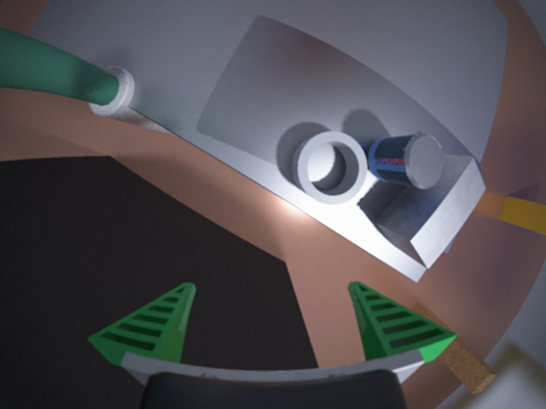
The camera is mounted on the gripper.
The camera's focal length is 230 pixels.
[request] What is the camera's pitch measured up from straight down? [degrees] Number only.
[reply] 12
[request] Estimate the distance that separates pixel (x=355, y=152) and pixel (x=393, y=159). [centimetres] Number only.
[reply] 5.5
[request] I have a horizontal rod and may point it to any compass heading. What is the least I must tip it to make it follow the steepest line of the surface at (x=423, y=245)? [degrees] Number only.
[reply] 0
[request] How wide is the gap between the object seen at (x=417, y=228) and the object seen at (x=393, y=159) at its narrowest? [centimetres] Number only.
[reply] 3.1
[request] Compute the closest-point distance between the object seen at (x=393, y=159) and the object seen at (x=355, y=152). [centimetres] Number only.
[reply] 2.5
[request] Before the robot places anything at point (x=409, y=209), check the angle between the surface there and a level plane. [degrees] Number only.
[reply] 90
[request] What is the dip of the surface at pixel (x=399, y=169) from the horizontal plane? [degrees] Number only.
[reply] 90
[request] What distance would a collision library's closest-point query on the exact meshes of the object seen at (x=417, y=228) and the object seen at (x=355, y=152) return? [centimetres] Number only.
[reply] 8.3
